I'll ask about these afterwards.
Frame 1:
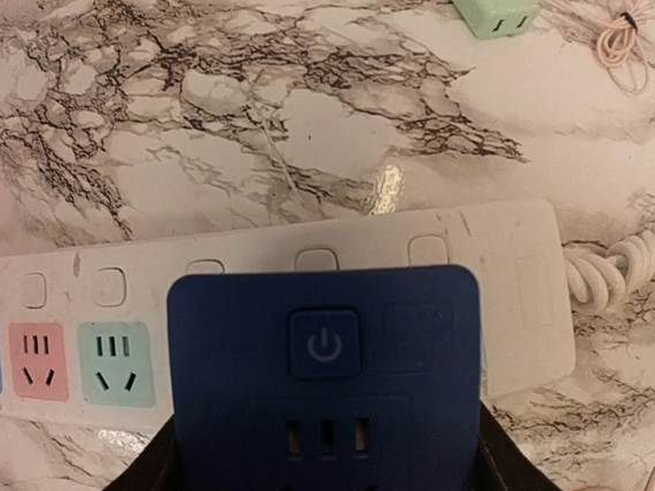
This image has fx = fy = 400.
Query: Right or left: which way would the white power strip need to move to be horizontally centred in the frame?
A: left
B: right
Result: B: right
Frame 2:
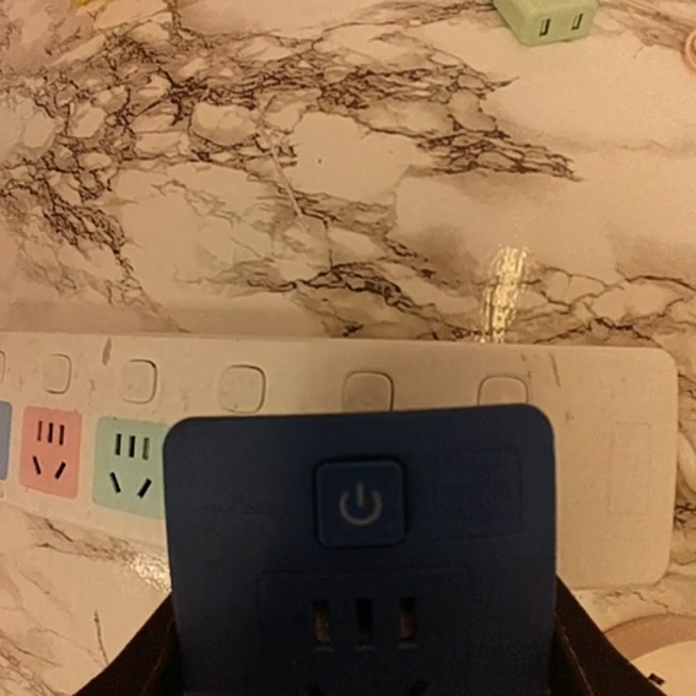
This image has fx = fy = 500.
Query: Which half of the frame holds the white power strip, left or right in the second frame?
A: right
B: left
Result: B: left
